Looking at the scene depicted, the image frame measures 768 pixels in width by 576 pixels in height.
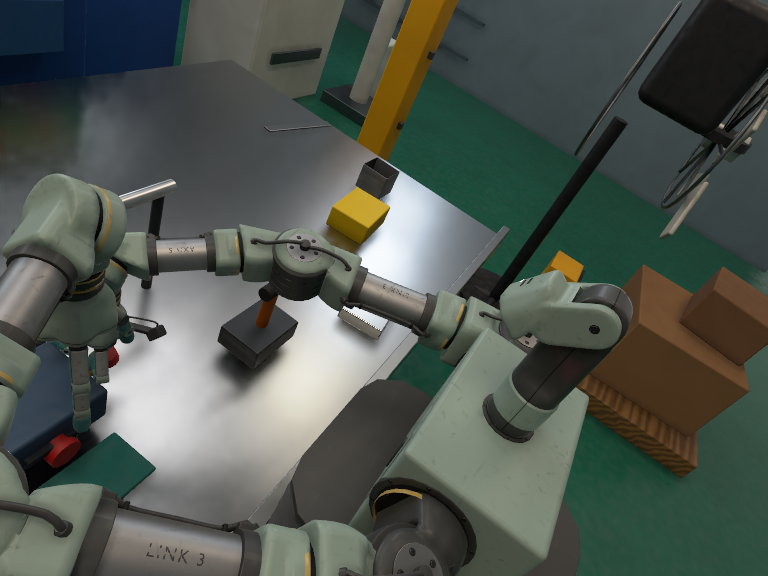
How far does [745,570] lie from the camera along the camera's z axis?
2.402 metres

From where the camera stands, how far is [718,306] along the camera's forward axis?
8.542ft

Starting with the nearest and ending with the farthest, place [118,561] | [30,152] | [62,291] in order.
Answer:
[118,561] < [62,291] < [30,152]

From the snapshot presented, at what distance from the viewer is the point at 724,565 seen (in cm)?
237.5

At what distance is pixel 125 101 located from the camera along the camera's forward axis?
1671 mm

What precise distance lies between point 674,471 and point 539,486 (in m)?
2.601

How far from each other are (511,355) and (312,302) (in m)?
0.709

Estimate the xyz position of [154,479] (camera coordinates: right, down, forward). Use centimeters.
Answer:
(-38.2, 31.8, 87.1)

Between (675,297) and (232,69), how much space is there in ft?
8.487

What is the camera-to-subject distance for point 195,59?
3.725m

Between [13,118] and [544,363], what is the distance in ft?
5.032

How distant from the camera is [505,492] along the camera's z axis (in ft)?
1.786

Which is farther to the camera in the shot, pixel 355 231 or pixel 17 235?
pixel 355 231

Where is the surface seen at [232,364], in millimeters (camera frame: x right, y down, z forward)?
(-317, 160, 1097)

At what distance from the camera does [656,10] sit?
5.101 m

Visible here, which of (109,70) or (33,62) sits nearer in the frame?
(33,62)

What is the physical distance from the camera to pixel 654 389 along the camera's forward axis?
8.892ft

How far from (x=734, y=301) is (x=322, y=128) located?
214.3 cm

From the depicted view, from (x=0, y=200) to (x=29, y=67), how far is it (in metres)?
1.012

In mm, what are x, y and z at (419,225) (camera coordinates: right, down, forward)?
(123, -216, 1814)

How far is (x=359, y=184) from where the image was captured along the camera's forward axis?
1834 millimetres

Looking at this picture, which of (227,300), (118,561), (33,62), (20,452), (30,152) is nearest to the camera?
(118,561)

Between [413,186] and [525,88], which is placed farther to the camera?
[525,88]
